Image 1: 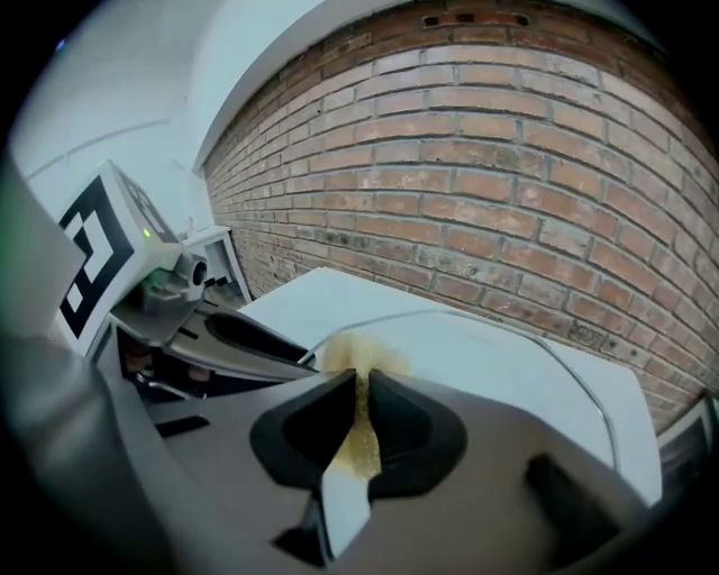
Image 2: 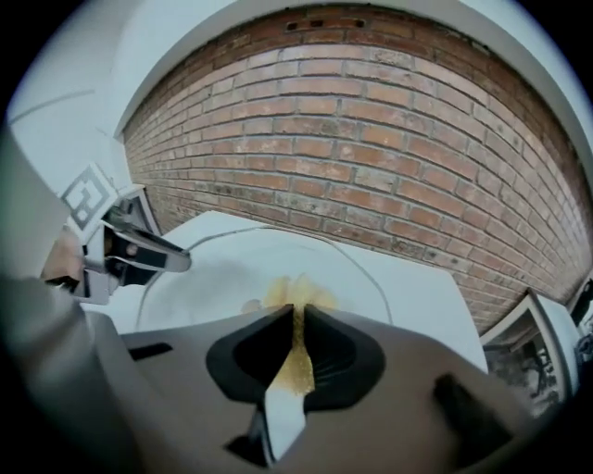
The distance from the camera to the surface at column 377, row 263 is 302 millimetres.
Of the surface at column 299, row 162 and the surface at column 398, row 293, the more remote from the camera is the surface at column 299, row 162.
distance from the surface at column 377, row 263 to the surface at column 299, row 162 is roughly 352 millimetres
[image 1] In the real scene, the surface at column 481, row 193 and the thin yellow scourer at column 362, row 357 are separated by 359 millimetres, point to point.
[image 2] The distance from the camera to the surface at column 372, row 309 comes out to 207 millimetres.
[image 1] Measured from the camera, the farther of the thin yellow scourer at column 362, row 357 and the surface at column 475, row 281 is the surface at column 475, row 281.
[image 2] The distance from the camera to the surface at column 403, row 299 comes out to 221 millimetres.
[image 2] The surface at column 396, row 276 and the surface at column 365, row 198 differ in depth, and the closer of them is the surface at column 396, row 276.
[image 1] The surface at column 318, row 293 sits 339 millimetres from the camera.
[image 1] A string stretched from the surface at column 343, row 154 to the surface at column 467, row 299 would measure 498 millimetres.
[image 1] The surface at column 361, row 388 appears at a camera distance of 107 millimetres.
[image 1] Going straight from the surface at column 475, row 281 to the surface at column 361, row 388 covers 361 millimetres.
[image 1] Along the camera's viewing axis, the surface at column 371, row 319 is 274 millimetres out.
